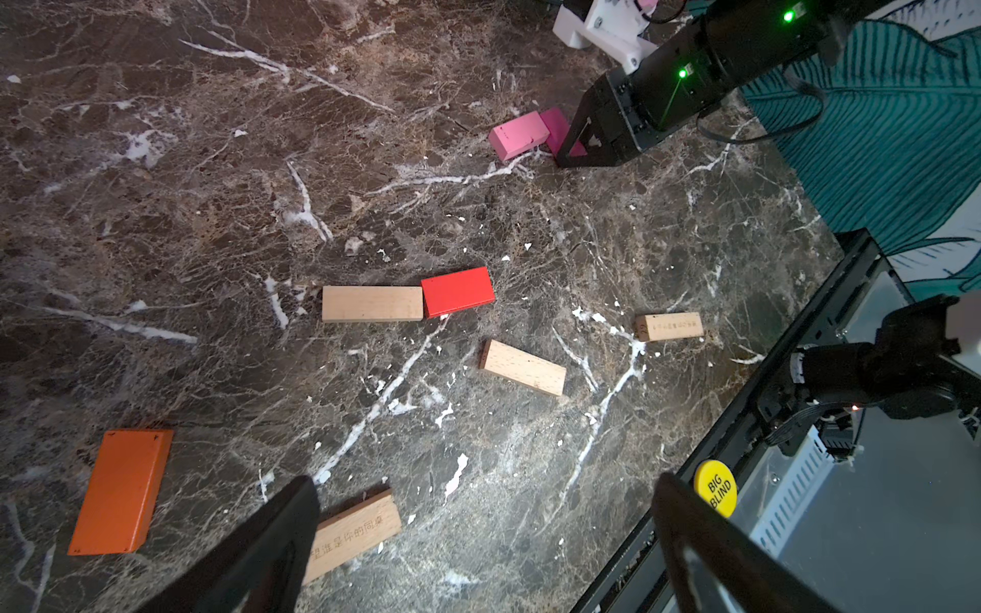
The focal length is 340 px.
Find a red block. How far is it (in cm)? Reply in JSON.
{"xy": [457, 291], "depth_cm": 29.2}
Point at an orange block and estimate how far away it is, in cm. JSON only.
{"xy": [122, 490], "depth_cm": 19.8}
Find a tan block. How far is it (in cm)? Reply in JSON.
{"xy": [372, 304], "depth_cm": 26.7}
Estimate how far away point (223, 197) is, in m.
0.264
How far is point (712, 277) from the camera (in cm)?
41.5
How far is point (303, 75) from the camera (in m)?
0.306
